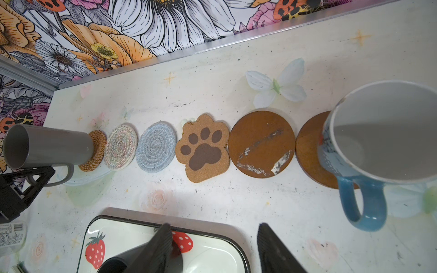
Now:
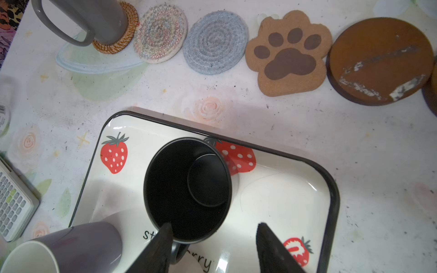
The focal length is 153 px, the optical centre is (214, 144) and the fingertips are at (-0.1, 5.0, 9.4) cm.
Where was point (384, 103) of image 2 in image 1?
[271, 176]
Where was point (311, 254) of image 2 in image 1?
out of view
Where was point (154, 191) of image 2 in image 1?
out of view
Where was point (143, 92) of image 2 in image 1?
[113, 194]
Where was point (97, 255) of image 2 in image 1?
out of view
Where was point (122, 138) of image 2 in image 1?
[100, 236]
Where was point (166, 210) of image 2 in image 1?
out of view
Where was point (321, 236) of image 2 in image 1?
out of view
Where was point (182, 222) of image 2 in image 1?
out of view
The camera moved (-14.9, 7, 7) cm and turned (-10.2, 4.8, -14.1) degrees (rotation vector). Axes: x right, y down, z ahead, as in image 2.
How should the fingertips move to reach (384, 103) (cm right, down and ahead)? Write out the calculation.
Match in image 1: (271, 176)
Lens distortion: small
With the camera's turn undone = (271, 176) rotated by (10.2, -4.8, 14.1) degrees = (250, 159)
Parallax in x = 250 - 384 = -134 px
Pixels from centre = 250 - 214 = 36 px
Depth = (focal length * move right - pixels from centre * move ahead) / parallax = (153 * (-14.9) - 36 * 7) / (-134) = (-2279.7 - 252) / (-134) = -2531.7 / (-134) = 18.9 cm
Right of the camera ~ 21.0 cm
Down from the camera ~ -4.8 cm
Offset = (right, down, depth) - fingertips = (21.0, -4.8, 18.9) - (-0.1, 5.0, 9.4) = (21.1, -9.8, 9.5) cm
Would the fingertips close on that exact spot? no
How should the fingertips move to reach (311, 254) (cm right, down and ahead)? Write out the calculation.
Match in image 1: out of view, so can't triangulate
Estimated depth ~ 18.1 cm
Right of the camera ~ 11.5 cm
Down from the camera ~ 12.1 cm
Offset = (right, down, depth) - fingertips = (11.5, 12.1, 18.1) - (-0.1, 5.0, 9.4) = (11.6, 7.1, 8.7) cm
Would the fingertips close on that exact spot? no
